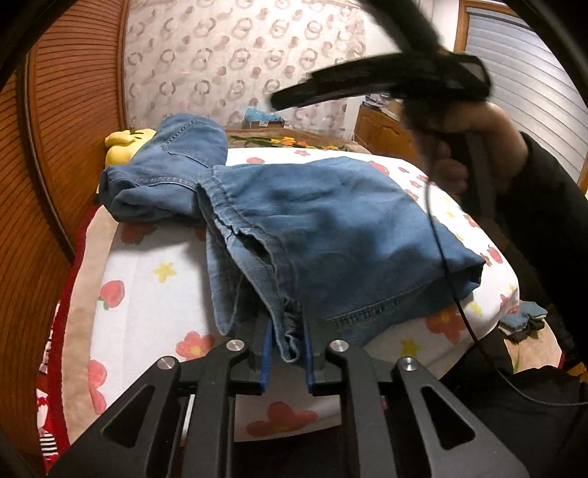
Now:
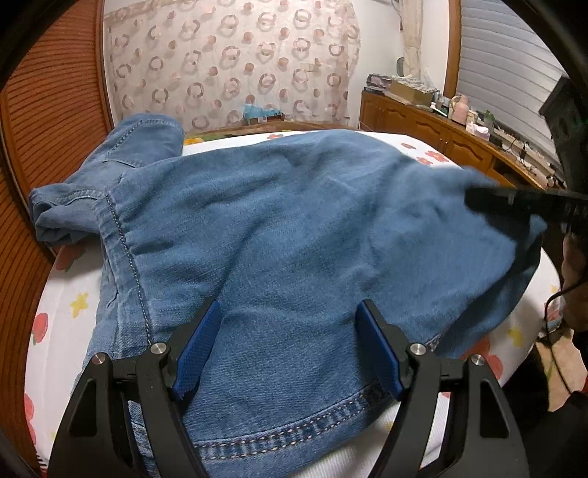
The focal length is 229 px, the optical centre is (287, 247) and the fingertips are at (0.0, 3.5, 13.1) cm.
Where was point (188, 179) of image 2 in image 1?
[274, 180]
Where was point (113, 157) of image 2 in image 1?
[177, 151]
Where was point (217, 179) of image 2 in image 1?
[295, 185]
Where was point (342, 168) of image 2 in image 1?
[371, 192]
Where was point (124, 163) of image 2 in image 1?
[192, 158]
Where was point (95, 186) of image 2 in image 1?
[180, 175]
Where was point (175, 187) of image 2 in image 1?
[266, 184]
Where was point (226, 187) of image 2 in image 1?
[303, 192]
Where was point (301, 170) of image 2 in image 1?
[346, 188]
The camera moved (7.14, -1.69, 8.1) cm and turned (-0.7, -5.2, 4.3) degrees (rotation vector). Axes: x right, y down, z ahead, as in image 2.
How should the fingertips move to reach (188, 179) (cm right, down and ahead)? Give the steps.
Same point in image 1: (274, 180)
Lens distortion: too large to triangulate
Estimated depth ~ 14.8 cm
Right of the camera ~ -7.1 cm
Down from the camera ~ -4.9 cm
Offset = (right, down, depth) - fingertips = (-7.1, -4.9, 14.8) - (0.0, 3.5, 13.1) = (-7.1, -8.4, 1.7) cm
Between the fingers? no
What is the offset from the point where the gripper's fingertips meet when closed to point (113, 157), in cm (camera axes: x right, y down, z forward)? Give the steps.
Same point in image 1: (177, 151)
Lens distortion: too large to triangulate
Estimated depth ~ 19.5 cm
Right of the camera ~ -20.5 cm
Down from the camera ~ -10.5 cm
Offset = (right, down, depth) - fingertips = (-20.5, -10.5, 19.5) - (0.0, 3.5, 13.1) = (-20.5, -14.0, 6.4) cm
Between the fingers? no
